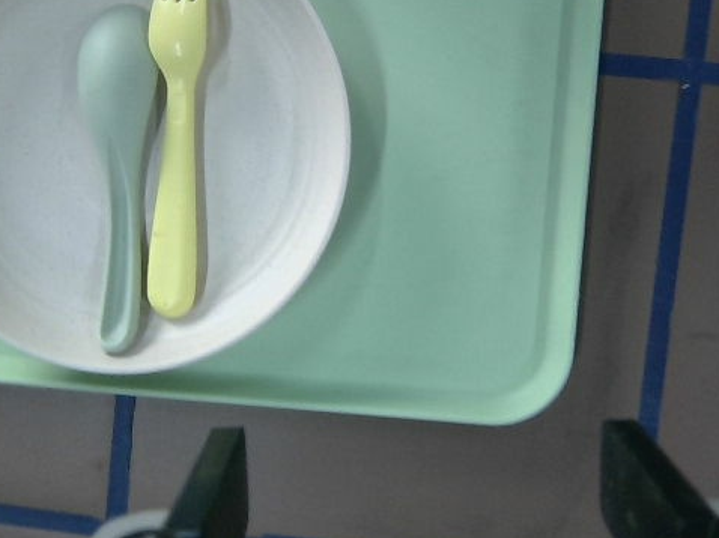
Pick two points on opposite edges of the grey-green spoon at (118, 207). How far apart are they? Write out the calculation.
True size ~ 15.0 cm
Edges: (118, 6), (118, 353)
Apparent size = 353 - 6 = 347 px
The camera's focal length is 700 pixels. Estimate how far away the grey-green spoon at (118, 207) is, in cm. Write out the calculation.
Depth = focal length * true size / apparent size = 700 * 15.0 / 347 = 30.3 cm
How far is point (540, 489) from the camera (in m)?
0.325
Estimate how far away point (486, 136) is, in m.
0.313
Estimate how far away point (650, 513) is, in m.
0.123
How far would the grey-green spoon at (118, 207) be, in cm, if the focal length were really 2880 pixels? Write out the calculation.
Depth = focal length * true size / apparent size = 2880 * 15.0 / 347 = 124.5 cm
